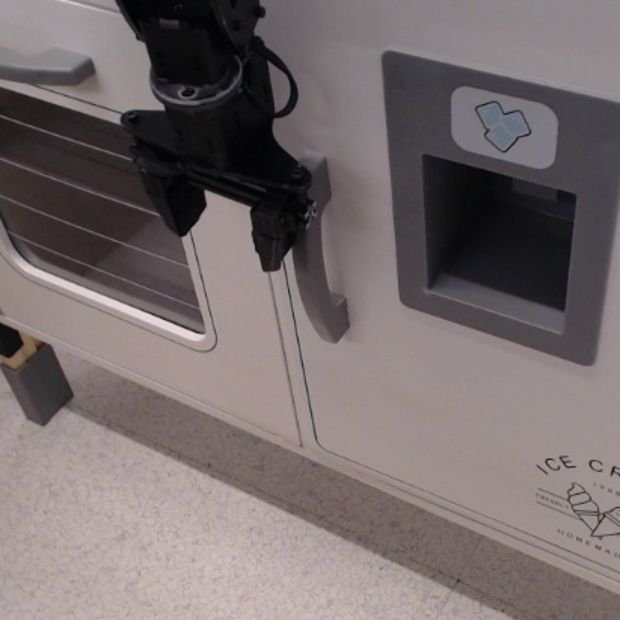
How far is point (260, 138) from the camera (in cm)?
43.7
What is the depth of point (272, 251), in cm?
45.7
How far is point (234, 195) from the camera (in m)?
0.448
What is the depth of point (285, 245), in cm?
47.8
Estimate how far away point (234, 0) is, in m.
0.368
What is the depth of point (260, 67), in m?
0.415
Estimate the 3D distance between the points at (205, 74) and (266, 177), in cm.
5.9
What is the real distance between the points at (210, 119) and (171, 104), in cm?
1.8
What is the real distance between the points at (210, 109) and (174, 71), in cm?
2.1
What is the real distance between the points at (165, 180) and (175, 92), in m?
0.072
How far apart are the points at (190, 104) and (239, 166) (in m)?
0.047
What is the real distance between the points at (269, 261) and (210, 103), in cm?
10.1
